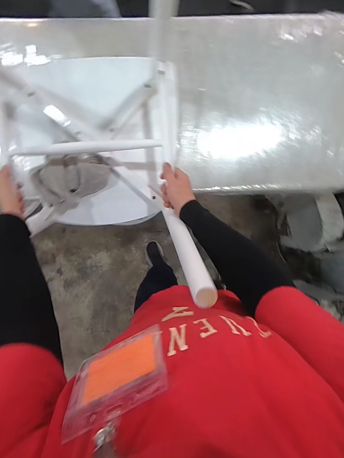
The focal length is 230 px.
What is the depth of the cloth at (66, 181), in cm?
60.1
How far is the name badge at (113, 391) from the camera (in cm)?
24.0
